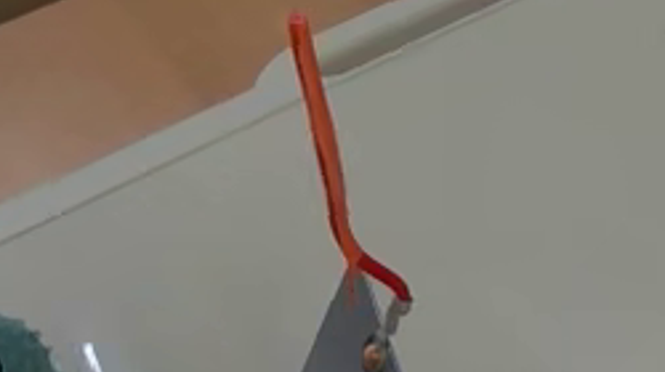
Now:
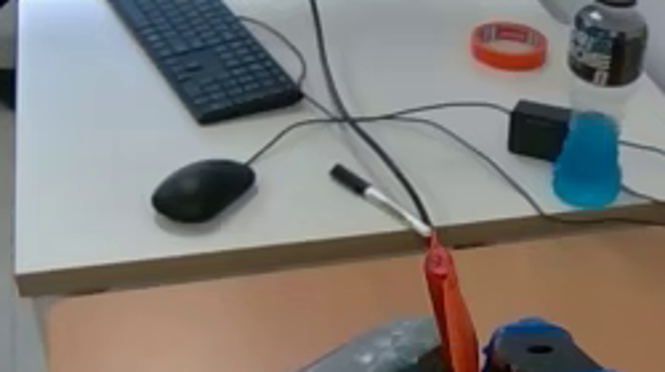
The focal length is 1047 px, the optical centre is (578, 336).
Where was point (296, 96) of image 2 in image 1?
out of view
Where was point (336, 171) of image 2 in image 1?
out of view
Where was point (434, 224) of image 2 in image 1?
out of view
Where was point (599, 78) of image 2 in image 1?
out of view
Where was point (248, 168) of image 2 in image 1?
out of view
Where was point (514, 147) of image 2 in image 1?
out of view
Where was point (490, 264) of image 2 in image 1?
out of view
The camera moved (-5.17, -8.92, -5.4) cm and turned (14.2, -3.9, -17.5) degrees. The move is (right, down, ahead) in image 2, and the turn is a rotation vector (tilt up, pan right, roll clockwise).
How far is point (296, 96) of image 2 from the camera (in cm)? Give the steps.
In image 1: out of view, so can't triangulate
Depth ≈ 106.8 cm
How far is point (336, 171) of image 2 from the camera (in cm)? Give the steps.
In image 1: out of view, so can't triangulate
Depth ≈ 97.6 cm
